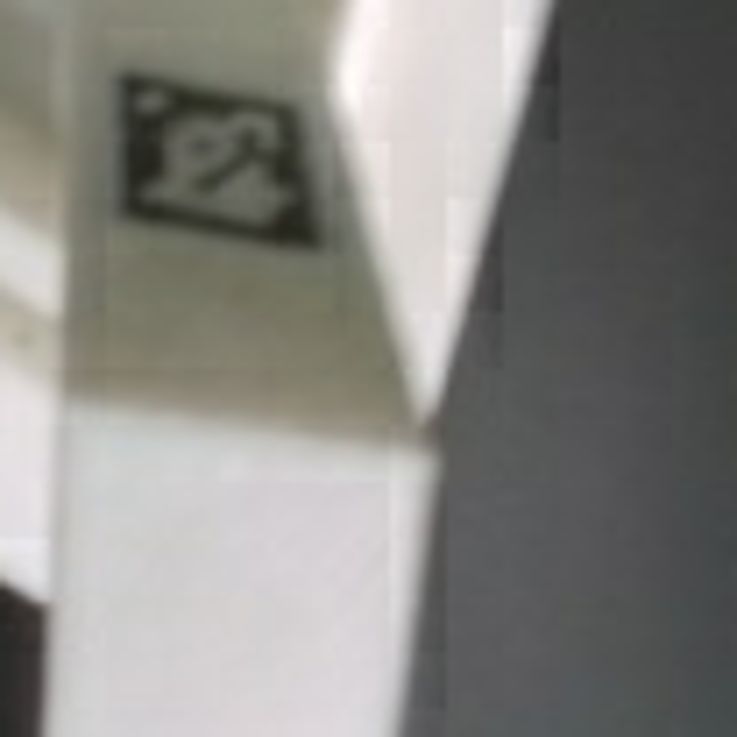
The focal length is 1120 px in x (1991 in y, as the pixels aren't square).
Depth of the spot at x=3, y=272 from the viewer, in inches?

6.1

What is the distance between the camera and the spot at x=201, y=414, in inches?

3.6

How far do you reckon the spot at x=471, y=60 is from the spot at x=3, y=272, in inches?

2.7

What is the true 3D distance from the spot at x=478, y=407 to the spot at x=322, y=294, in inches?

4.0

